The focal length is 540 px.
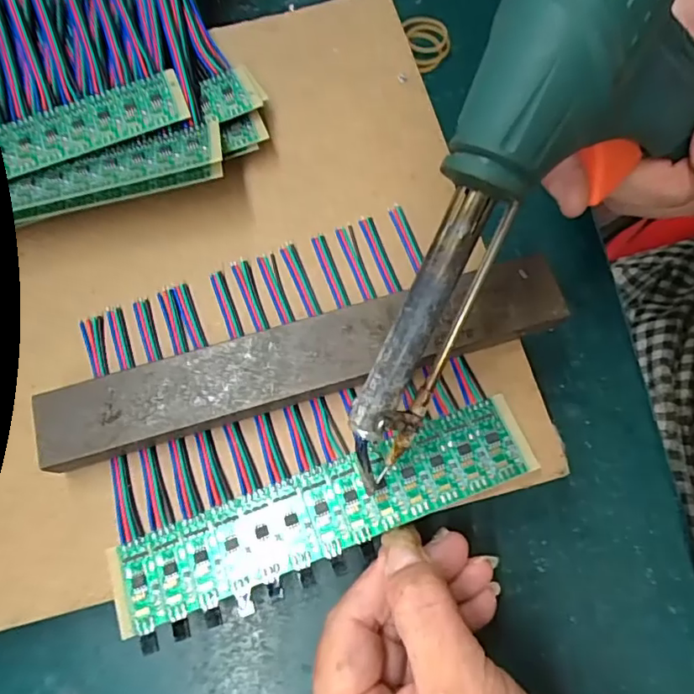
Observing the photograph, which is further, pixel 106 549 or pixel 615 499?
pixel 615 499

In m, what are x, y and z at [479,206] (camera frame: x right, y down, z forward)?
(0.039, -0.042, 0.161)

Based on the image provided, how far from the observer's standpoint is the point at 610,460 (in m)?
0.25

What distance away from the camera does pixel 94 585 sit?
203mm

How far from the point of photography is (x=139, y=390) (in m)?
0.21

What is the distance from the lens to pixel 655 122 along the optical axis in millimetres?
179

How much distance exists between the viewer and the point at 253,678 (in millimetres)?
224

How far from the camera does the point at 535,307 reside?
0.703 feet

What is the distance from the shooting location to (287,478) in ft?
0.70

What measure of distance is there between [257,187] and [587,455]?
0.644 feet

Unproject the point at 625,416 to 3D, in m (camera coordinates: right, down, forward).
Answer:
(0.131, 0.033, 0.253)

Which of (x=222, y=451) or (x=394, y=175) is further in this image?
(x=394, y=175)

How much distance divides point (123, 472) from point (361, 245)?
13.7 centimetres

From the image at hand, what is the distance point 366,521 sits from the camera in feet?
0.67

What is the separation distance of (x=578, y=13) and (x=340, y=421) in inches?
6.06

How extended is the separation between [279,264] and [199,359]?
0.190 ft

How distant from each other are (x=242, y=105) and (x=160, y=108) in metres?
0.04

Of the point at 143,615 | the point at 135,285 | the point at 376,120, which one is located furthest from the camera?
the point at 376,120

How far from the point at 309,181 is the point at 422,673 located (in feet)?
0.67

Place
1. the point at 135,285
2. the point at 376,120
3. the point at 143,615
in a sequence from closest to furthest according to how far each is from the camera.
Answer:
the point at 143,615 → the point at 135,285 → the point at 376,120

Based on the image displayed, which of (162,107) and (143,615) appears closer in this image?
(143,615)

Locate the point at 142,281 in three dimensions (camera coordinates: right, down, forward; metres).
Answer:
(-0.090, -0.029, 0.238)

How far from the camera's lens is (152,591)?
19.9 centimetres
